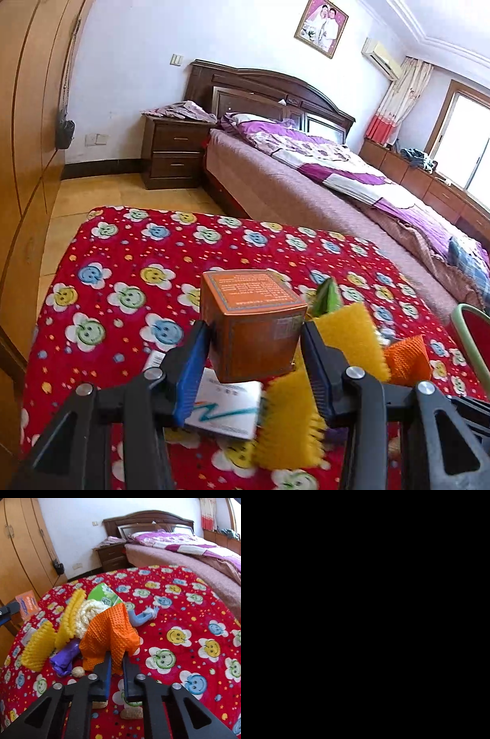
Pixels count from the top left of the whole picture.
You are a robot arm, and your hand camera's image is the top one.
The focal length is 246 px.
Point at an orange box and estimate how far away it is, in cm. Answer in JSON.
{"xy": [250, 323], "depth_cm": 10.3}
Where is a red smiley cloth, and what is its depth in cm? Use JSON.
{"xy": [129, 279], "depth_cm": 23.9}
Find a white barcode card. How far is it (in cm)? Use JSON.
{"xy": [221, 407], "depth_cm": 15.1}
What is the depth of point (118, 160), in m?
1.551
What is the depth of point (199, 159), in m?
1.612
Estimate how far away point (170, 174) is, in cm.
156.2
